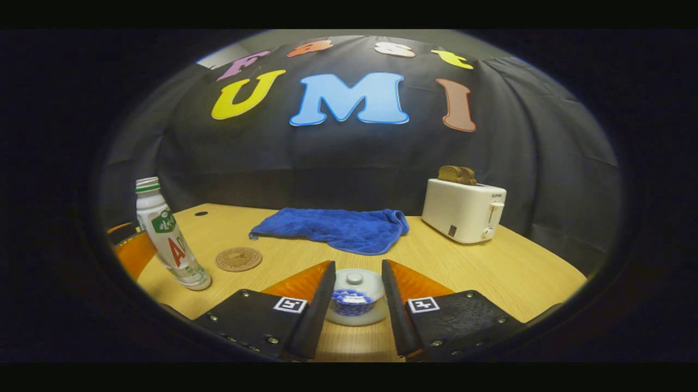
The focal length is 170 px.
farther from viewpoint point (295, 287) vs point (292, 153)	point (292, 153)
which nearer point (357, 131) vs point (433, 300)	point (433, 300)
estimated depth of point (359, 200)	48.8 cm
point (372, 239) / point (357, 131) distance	32.4 cm
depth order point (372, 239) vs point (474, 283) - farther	point (372, 239)
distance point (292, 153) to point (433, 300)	49.4 cm
